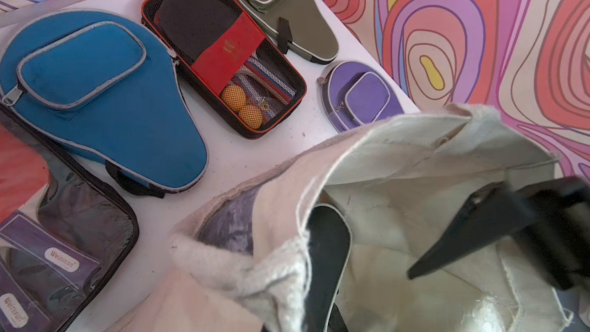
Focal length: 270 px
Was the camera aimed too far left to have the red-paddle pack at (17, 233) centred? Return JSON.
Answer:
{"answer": "no"}
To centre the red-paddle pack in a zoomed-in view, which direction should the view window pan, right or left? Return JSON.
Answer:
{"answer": "left"}
